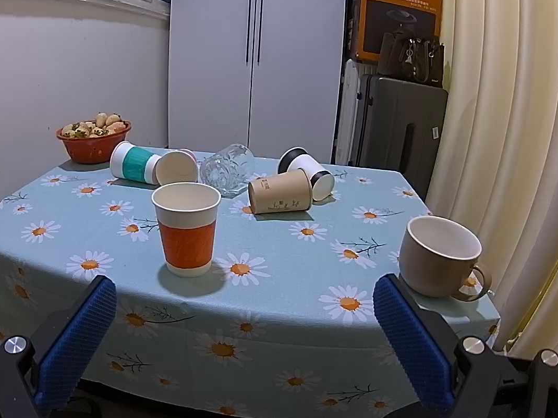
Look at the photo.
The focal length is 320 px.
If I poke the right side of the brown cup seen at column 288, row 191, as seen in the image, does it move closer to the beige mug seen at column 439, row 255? No
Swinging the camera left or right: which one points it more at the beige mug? Right
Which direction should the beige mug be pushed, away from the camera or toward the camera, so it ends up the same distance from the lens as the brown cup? Away from the camera
